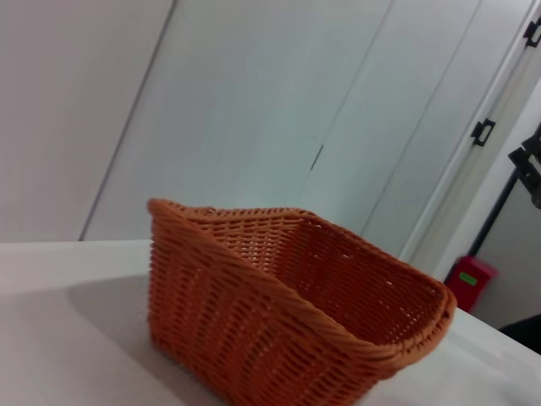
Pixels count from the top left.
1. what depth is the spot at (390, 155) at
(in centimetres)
95.9 cm
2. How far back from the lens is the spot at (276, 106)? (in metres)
0.605 m
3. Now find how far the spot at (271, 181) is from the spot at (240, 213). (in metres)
0.217 m
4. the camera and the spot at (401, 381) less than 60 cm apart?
yes
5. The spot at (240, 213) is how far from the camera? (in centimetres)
47.1 cm
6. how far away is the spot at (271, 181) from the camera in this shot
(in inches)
26.8 in
